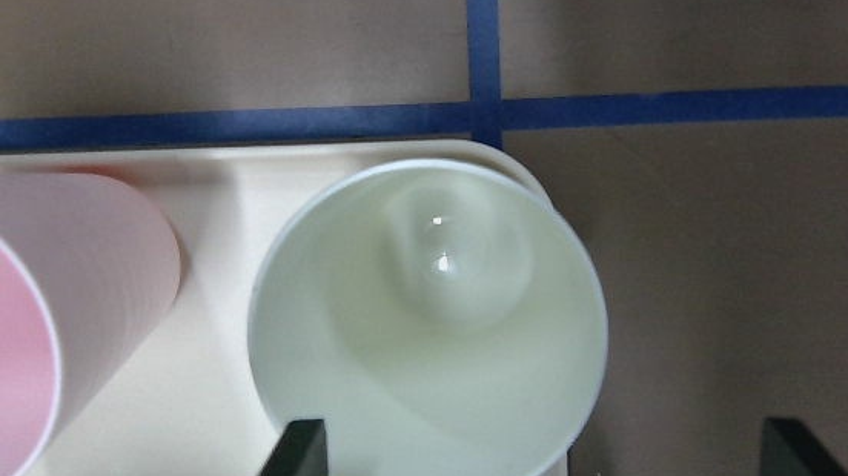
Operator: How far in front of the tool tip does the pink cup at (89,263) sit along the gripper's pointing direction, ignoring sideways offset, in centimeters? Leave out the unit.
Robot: 1.4
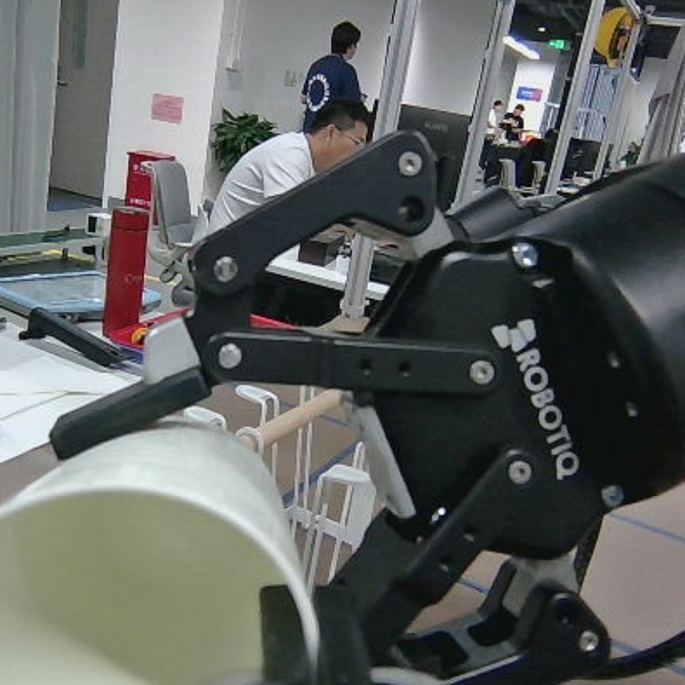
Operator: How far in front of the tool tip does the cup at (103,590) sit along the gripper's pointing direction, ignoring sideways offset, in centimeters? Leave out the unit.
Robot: 4.3
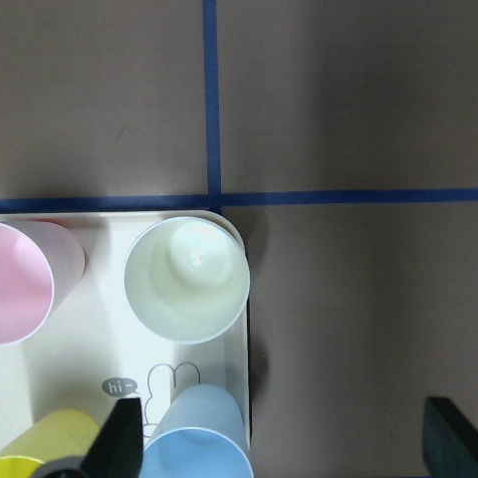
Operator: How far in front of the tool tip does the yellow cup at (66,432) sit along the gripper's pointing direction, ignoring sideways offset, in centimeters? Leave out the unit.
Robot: 16.3
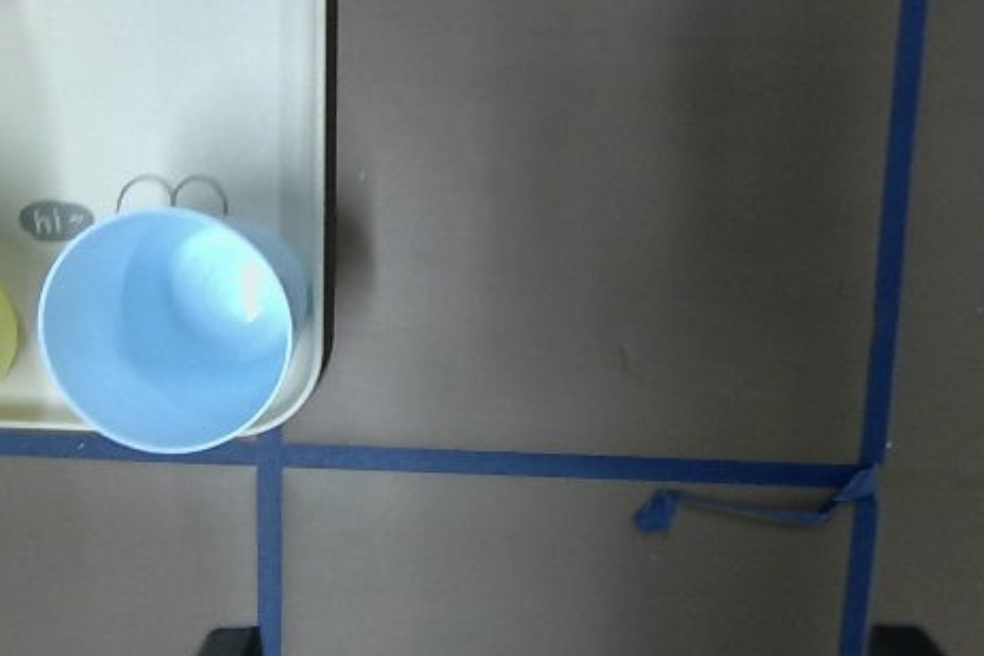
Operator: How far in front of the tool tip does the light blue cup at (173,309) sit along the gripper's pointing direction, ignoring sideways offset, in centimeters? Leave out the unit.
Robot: 21.4
